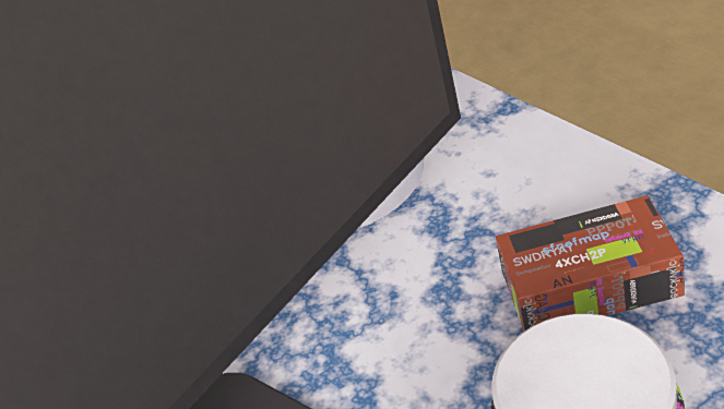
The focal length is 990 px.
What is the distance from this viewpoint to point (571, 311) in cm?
56.4

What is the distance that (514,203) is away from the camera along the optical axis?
0.657m

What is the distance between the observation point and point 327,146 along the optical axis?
0.478 m

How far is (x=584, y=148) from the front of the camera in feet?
2.234

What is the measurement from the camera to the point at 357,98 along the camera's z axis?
486 millimetres

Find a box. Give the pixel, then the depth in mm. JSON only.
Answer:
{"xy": [592, 263], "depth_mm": 558}

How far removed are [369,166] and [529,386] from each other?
16.0cm

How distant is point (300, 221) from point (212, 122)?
0.278 feet

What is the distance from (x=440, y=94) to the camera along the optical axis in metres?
0.543

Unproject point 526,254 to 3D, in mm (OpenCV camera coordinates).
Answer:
(95, 29, 574)

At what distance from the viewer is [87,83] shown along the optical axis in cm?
35.9

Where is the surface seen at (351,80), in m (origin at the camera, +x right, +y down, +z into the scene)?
(-0.005, -0.060, 0.478)

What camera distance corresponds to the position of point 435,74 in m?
0.534
